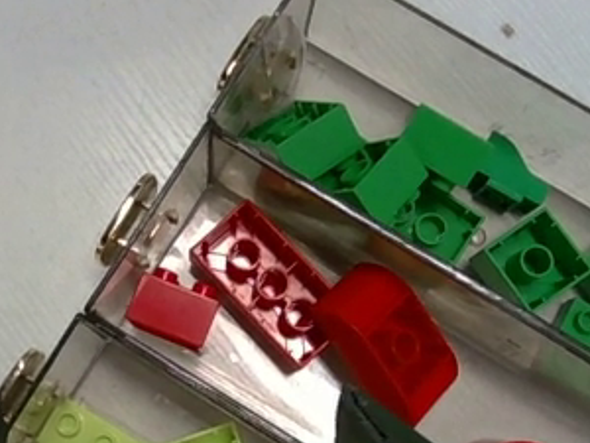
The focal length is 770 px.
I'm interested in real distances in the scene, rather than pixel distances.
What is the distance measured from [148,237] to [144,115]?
8.4 centimetres

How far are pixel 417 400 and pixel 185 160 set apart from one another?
0.124 metres

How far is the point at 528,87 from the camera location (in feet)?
0.990

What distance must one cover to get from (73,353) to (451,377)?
0.145 metres

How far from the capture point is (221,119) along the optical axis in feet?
0.923

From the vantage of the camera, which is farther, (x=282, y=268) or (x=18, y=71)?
(x=18, y=71)

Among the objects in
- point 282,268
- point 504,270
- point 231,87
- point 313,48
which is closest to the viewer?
point 231,87

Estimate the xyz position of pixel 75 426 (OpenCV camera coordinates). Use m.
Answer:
(-0.084, 0.078, 0.282)

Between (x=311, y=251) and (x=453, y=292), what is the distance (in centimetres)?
6.7

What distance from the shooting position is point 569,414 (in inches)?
12.83

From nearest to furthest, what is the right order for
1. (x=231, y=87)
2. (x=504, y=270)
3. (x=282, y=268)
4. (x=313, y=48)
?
(x=231, y=87)
(x=282, y=268)
(x=504, y=270)
(x=313, y=48)

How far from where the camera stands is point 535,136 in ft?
1.075

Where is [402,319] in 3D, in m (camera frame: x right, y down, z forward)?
(0.040, 0.038, 0.296)

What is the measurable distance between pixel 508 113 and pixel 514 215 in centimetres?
4.7

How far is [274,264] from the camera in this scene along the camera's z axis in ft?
1.035

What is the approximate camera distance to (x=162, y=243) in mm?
303

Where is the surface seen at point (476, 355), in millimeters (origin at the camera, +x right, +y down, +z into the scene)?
(75, 56, 326)

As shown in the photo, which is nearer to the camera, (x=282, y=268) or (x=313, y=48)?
(x=282, y=268)

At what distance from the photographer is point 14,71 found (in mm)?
339

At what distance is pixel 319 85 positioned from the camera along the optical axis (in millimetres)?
352

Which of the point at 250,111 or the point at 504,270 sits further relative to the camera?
the point at 504,270

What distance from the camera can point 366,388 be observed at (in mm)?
303

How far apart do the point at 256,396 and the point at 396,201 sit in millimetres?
96
